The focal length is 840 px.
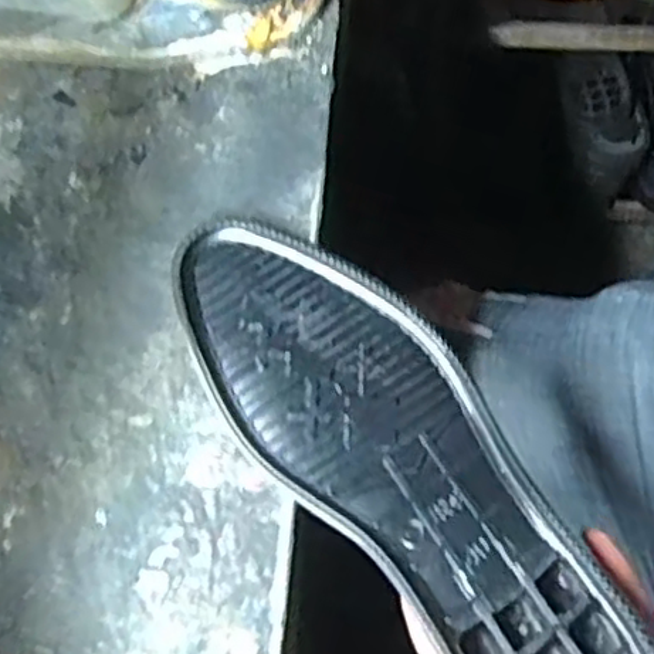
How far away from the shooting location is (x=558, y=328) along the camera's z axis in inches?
21.56

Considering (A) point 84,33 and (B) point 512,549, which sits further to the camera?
(A) point 84,33

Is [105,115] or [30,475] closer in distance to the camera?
[30,475]

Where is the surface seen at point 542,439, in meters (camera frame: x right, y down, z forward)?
(0.138, 0.070, 0.538)

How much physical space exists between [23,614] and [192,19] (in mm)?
276

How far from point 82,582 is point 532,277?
908mm

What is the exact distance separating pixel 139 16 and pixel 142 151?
0.219 feet

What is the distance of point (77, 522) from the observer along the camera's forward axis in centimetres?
37.6

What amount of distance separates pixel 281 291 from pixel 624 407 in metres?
0.241

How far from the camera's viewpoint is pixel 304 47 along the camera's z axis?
429 millimetres

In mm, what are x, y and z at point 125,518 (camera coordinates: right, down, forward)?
(-84, 78, 374)

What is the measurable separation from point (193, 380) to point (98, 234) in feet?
0.294

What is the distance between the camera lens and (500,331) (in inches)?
22.53

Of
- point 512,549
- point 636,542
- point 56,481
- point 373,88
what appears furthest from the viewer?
point 373,88

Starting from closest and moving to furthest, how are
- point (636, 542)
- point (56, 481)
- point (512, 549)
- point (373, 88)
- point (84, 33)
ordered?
point (512, 549), point (56, 481), point (84, 33), point (636, 542), point (373, 88)

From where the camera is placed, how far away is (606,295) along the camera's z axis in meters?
0.544

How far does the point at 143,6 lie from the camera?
407 mm

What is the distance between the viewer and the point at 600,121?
2.868ft

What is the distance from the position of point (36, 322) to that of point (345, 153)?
2.497 feet

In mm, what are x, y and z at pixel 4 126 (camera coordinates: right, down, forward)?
(-169, -106, 442)

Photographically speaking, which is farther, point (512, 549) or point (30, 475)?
point (30, 475)

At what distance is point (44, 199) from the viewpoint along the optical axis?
1.402 feet

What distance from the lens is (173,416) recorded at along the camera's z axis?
0.384 meters
